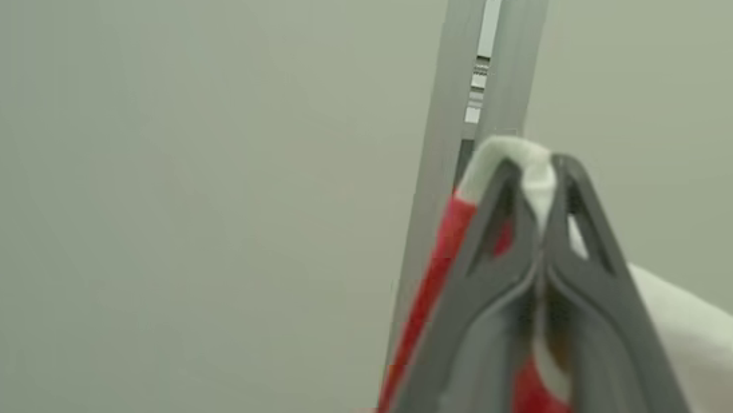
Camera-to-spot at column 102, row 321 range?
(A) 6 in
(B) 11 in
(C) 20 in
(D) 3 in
(C) 20 in
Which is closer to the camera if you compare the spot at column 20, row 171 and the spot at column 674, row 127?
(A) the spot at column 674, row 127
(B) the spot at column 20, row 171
(B) the spot at column 20, row 171
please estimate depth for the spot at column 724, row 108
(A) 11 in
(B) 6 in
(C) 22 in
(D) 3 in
(C) 22 in
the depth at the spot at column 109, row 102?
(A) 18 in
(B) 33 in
(A) 18 in
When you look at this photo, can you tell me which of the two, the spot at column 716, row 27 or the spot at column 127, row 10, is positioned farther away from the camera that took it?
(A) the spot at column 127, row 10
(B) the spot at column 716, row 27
(B) the spot at column 716, row 27
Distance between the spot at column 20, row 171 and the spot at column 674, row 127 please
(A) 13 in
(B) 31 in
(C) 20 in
(C) 20 in
